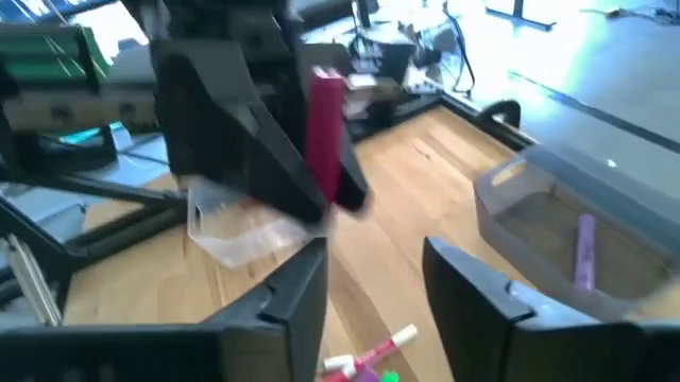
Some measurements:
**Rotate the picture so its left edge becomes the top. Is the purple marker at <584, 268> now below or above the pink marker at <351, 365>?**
below

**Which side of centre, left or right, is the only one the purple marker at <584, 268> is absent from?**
left

